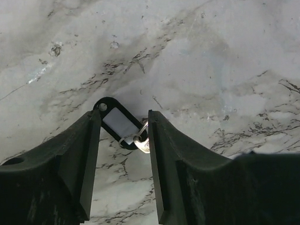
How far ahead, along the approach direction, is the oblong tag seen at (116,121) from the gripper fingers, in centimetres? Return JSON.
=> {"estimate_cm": 1.1}
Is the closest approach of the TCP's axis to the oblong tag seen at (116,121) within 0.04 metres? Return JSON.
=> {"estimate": true}
